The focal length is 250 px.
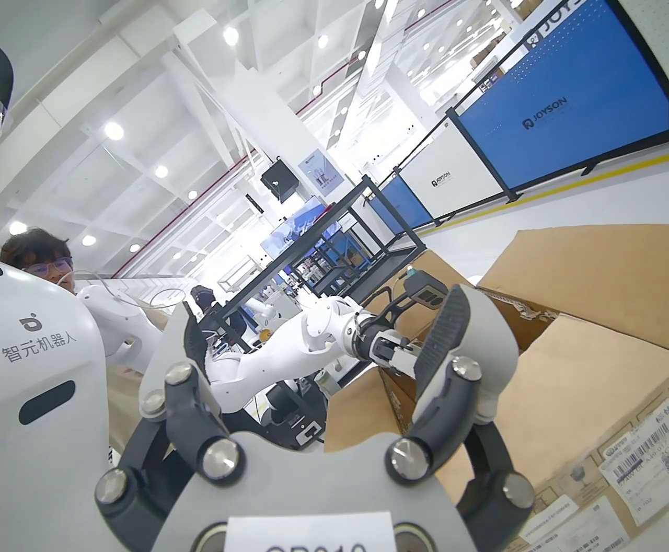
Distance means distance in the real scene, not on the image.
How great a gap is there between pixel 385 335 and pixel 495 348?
27.6 cm

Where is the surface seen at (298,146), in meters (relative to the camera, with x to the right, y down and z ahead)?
(-0.439, -2.042, 3.901)

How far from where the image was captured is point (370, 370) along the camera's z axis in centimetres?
48.9

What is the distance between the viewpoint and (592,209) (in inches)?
60.47

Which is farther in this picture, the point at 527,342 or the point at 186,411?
the point at 527,342

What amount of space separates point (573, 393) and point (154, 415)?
0.992 feet

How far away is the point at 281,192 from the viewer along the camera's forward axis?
3952 millimetres

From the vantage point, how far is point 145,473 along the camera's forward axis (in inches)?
2.77

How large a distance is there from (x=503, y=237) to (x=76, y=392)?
2.617 meters

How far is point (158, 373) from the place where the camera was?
8.7 cm

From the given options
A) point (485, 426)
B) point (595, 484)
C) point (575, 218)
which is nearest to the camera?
point (485, 426)

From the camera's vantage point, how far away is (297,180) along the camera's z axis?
3.950m

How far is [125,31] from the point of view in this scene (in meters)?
3.335

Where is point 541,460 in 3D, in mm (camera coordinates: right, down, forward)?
(172, 144, 194)

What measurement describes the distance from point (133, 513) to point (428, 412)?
0.081 meters

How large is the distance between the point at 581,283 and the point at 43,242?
4.556 feet

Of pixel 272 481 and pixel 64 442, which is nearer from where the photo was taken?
pixel 272 481

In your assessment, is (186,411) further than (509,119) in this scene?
No

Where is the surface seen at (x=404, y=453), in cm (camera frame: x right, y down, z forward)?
(1.9, 4.3, 6.2)

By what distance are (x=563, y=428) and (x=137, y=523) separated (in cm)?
28.3

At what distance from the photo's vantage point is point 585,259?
292 millimetres

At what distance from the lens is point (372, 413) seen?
1.254 ft

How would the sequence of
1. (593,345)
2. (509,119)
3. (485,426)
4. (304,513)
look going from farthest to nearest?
(509,119) > (593,345) > (485,426) > (304,513)
